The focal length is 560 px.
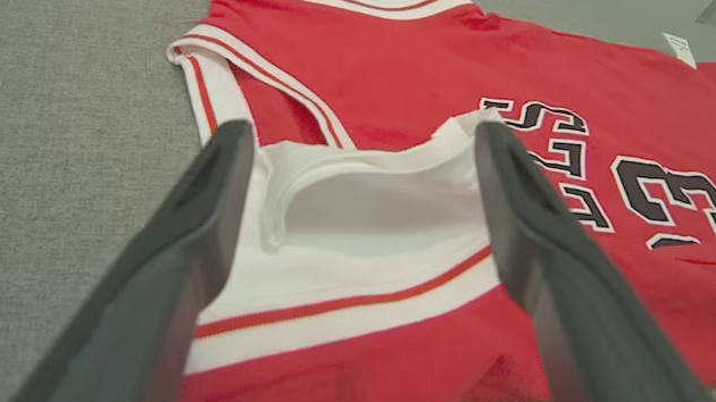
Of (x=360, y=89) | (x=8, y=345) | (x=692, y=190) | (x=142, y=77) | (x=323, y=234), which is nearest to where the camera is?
(x=8, y=345)

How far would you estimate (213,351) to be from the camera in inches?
6.20

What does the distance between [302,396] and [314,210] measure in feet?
0.187

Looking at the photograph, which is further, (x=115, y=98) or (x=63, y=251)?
(x=115, y=98)

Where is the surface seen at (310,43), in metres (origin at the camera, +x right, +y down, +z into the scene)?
(-0.023, -0.079, 0.271)

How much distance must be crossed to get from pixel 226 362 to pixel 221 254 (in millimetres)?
77

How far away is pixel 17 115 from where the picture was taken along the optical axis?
19.8 cm

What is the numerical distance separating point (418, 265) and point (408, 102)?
96mm

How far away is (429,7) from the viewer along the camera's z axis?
1.086 ft

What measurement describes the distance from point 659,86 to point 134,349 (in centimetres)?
38.5

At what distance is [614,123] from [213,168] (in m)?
0.283

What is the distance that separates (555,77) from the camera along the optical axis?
0.329 meters

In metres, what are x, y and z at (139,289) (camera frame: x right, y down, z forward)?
(-0.029, 0.012, 0.075)

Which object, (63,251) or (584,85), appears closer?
(63,251)

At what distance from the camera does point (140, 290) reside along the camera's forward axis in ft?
0.245

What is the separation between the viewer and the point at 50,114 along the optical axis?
0.664 feet

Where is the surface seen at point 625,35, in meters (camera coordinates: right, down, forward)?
(0.213, -0.130, 0.426)

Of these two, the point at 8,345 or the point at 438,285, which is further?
the point at 438,285

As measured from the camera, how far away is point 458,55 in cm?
31.3

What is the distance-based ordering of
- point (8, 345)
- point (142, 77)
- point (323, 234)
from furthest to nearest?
1. point (142, 77)
2. point (323, 234)
3. point (8, 345)

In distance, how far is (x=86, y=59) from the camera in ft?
0.736

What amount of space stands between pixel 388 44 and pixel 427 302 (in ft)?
0.504

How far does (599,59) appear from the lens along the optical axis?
0.364m
